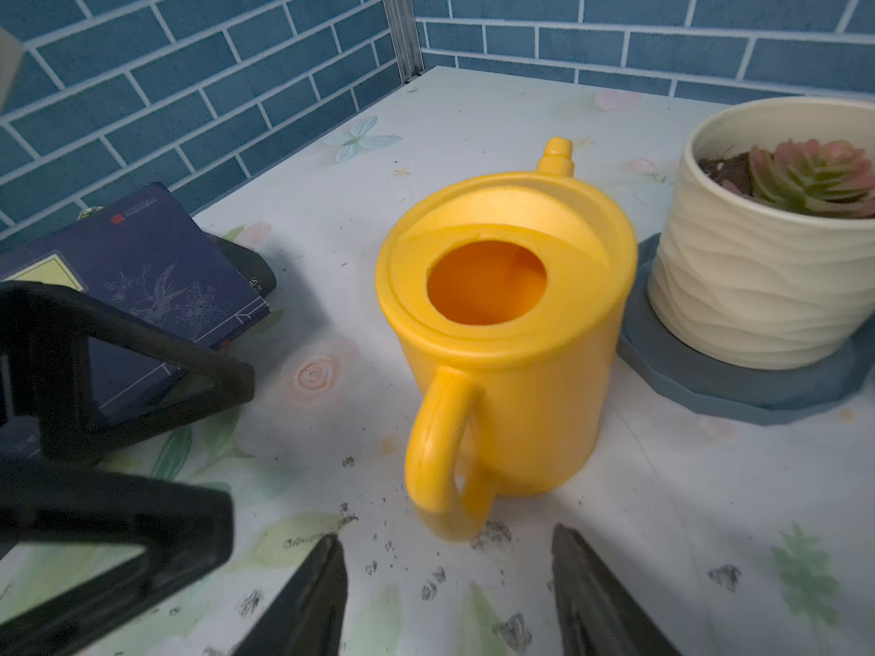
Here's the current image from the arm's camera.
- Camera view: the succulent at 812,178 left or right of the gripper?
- It's right for the succulent at 812,178.
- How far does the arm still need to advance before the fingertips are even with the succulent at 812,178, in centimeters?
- 12.5 cm along the approach axis.
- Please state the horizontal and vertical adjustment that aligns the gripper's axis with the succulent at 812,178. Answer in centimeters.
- The in-plane displacement from the gripper axis to the succulent at 812,178 amounts to 17.0 cm to the right and 6.8 cm up.
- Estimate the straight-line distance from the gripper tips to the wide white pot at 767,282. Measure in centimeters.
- My estimate: 17.8 cm.
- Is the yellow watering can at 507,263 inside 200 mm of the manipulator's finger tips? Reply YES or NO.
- YES
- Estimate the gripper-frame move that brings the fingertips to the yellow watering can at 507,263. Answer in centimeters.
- Move 2.6 cm to the right, 4.2 cm up and 8.3 cm forward.
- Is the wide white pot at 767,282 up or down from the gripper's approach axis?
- To aim directly at the wide white pot at 767,282, the end effector must shift, in its own frame, up.
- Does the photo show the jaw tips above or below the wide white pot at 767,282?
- The jaw tips appear below the wide white pot at 767,282 in the photo.
